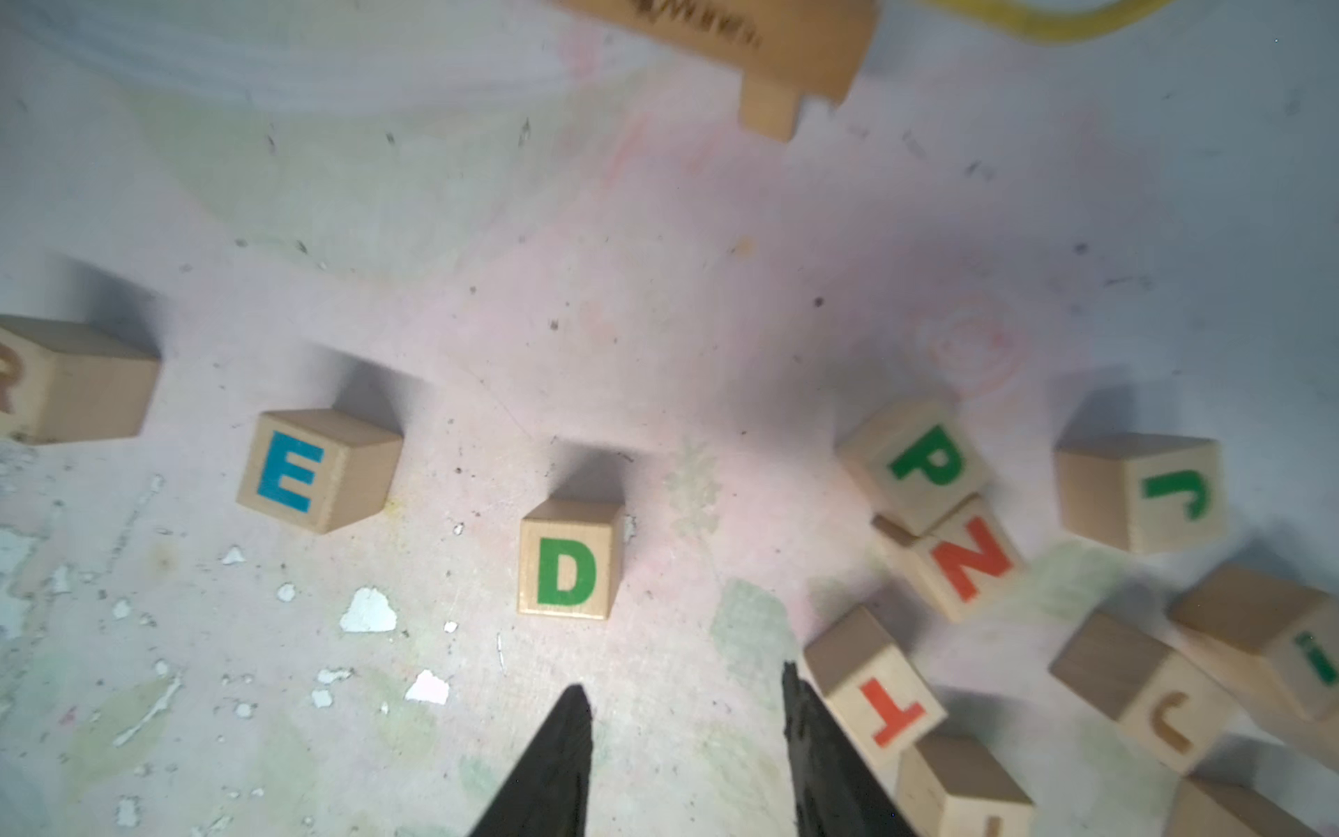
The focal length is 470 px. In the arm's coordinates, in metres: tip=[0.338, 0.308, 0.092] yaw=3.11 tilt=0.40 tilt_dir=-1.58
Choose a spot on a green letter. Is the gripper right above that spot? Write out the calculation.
Green letter: pixel (555, 547)
Spot straight below the gripper: (678, 558)
Offset right in the picture ≈ -0.038 m
Offset up in the picture ≈ 0.013 m
Picture right, in the arm's axes = (cos(yaw), sin(yaw)) = (cos(3.11), sin(3.11)) = (-1.000, 0.032)
Picture up, in the arm's axes = (-sin(yaw), cos(yaw)) = (-0.032, -1.000)
Move = offset right × picture right + offset up × picture up = -0.038 × (-1.000, 0.032) + 0.013 × (-0.032, -1.000) = (0.038, -0.014) m
Goal = tip + move = (0.338, 0.308) + (0.038, -0.014) = (0.376, 0.294) m
Length of the move = √(0.038² + (-0.014)²) = 0.040 m
Lined up (within 0.02 m)? 0.040 ≥ 0.02, so no
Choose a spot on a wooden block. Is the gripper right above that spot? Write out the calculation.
Wooden block: pixel (323, 460)
Spot straight below the gripper: (678, 558)
Offset right in the picture ≈ -0.112 m
Offset up in the picture ≈ 0.038 m
Picture right, in the arm's axes = (cos(yaw), sin(yaw)) = (cos(3.11), sin(3.11)) = (-1.000, 0.032)
Picture up, in the arm's axes = (-sin(yaw), cos(yaw)) = (-0.032, -1.000)
Move = offset right × picture right + offset up × picture up = -0.112 × (-1.000, 0.032) + 0.038 × (-0.032, -1.000) = (0.111, -0.042) m
Goal = tip + move = (0.338, 0.308) + (0.111, -0.042) = (0.449, 0.266) m
Length of the move = √(0.111² + (-0.042)²) = 0.119 m
Lined up (within 0.02 m)? 0.119 ≥ 0.02, so no
